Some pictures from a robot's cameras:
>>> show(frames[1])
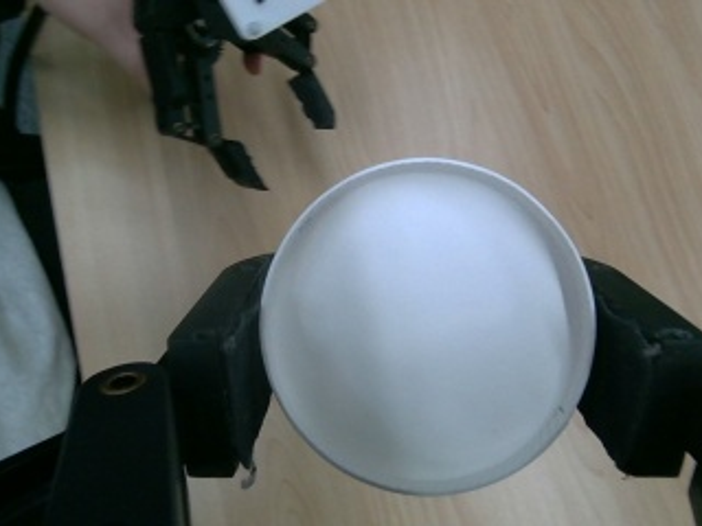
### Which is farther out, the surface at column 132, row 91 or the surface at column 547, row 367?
The surface at column 132, row 91

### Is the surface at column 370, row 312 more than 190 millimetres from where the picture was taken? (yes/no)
No

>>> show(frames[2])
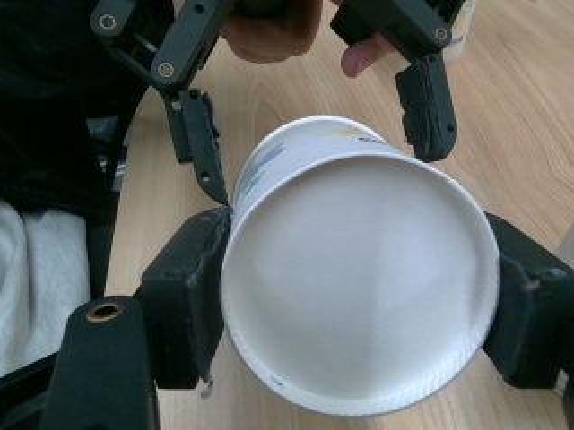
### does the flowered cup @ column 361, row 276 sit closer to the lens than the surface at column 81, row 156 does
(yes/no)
Yes

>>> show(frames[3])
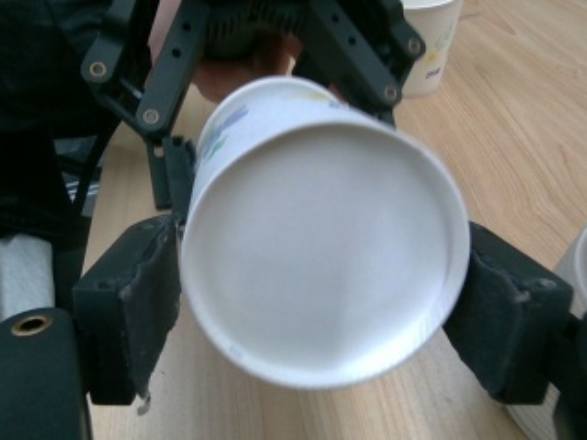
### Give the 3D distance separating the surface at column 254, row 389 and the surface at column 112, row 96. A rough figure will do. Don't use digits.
One hundred fifty-nine millimetres

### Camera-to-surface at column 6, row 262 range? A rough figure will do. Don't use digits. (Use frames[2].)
Two hundred eighty-seven millimetres

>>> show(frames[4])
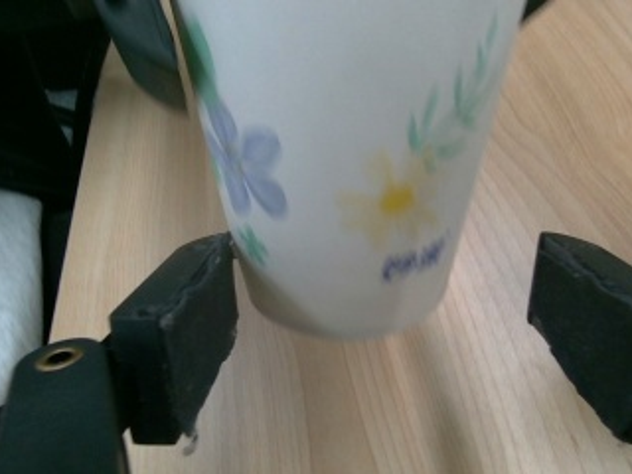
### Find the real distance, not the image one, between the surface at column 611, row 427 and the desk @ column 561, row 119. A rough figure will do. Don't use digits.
One hundred ninety millimetres

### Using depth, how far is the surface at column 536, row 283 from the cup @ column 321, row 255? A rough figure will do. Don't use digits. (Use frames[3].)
Thirty-six millimetres

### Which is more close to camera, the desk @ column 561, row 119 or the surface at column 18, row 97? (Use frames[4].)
The desk @ column 561, row 119

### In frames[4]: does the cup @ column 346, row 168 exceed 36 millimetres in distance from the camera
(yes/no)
Yes

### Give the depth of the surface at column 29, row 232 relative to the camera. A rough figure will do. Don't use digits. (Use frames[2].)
Three hundred seventeen millimetres

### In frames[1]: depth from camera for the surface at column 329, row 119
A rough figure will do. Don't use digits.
Three hundred thirty-six millimetres

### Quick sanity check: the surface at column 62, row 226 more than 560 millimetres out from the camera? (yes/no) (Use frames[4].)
No

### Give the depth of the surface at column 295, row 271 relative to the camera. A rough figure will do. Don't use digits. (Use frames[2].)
Seventy-seven millimetres

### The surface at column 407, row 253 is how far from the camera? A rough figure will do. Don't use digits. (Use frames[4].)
Eighty-six millimetres

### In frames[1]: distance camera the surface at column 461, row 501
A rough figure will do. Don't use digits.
Three hundred thirty-eight millimetres

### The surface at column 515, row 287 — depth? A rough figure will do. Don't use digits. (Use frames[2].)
Seventy-two millimetres

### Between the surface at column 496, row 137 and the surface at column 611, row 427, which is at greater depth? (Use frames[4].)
The surface at column 496, row 137

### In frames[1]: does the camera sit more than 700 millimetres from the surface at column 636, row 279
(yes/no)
No

